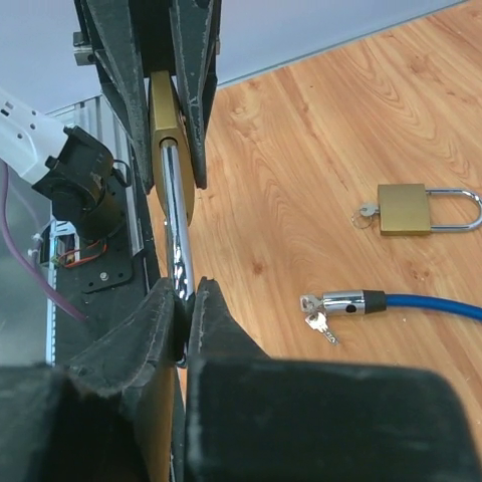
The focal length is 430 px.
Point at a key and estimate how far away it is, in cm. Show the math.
Position in the image: (316, 320)
Edge pixels: (311, 314), (337, 341)
Apparent span = sqrt((337 - 311)^2 + (341 - 314)^2) = 37 px
Real span ≈ 3.6 cm
Depth = focal length * real span / apparent span = 430 * 3.6 / 37 = 41.8 cm
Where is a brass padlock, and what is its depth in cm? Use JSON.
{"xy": [402, 210], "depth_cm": 48.2}
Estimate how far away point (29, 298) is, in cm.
56.3
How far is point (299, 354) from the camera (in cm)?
43.7
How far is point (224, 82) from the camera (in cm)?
73.1
